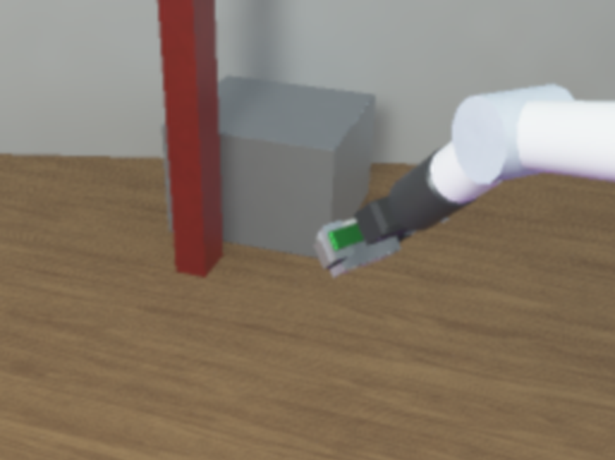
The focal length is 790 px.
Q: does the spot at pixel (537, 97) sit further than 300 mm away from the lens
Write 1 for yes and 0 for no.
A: 1
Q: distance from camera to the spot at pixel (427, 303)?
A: Looks like 2505 mm.
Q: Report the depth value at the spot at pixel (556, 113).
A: Estimated at 442 mm.
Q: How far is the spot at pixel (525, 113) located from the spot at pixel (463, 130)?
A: It comes to 44 mm.
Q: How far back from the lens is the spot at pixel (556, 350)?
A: That's 2299 mm.
